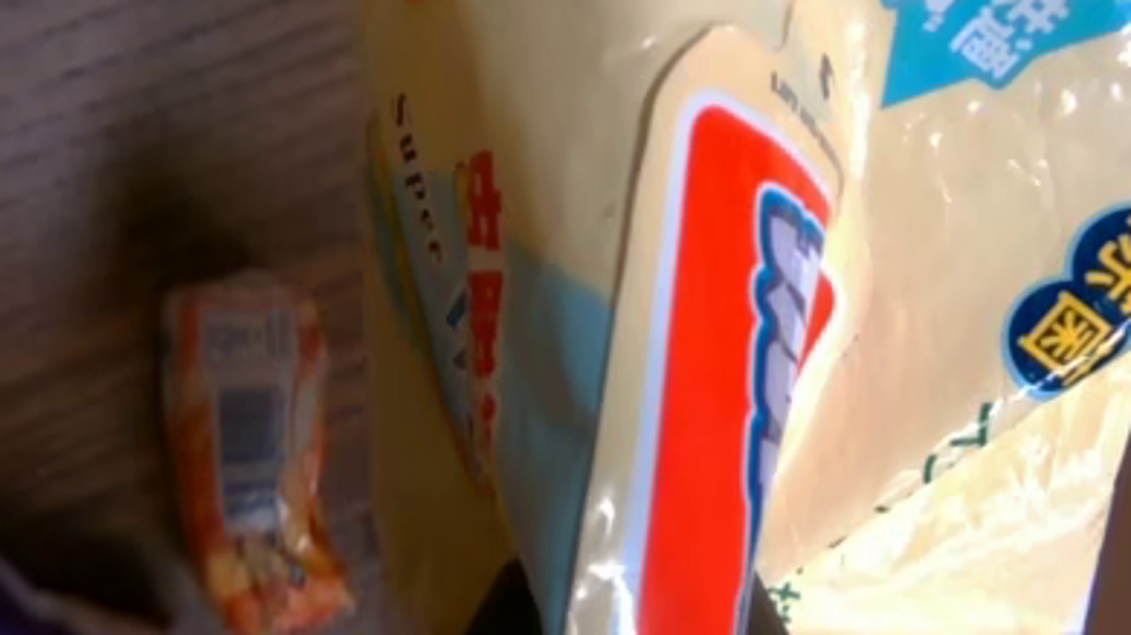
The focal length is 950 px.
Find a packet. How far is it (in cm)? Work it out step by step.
Location: (242, 334)
Endpoints: (179, 468), (323, 453)
Span in the image = √((323 − 179)² + (468 − 453)²) = 145 px
Actual span ≈ 2.7 cm
Distance = focal length × actual span ÷ span in the image = 950 × 2.7 ÷ 145 = 17.7 cm
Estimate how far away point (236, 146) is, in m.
0.230
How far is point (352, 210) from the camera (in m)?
0.244
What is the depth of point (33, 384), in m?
0.207
